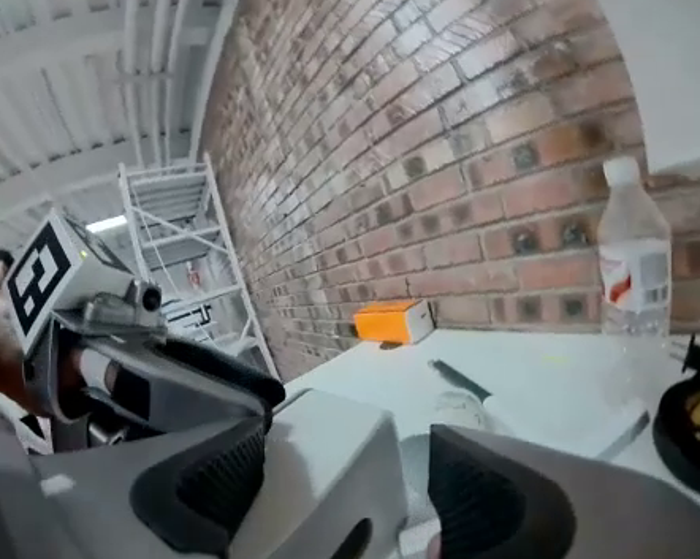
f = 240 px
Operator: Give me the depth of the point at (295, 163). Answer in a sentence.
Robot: Along the camera's viewing axis, the point at (295, 163) is 77.3 centimeters out.
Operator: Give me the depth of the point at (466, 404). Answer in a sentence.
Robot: Along the camera's viewing axis, the point at (466, 404) is 17.5 centimeters out.
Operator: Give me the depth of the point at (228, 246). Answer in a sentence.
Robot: Along the camera's viewing axis, the point at (228, 246) is 152.9 centimeters out.
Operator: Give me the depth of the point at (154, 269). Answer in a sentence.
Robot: Along the camera's viewing axis, the point at (154, 269) is 188.0 centimeters out.
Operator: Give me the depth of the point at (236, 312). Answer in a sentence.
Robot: Along the camera's viewing axis, the point at (236, 312) is 210.3 centimeters out.
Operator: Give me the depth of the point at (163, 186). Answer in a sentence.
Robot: Along the camera's viewing axis, the point at (163, 186) is 139.4 centimeters out.
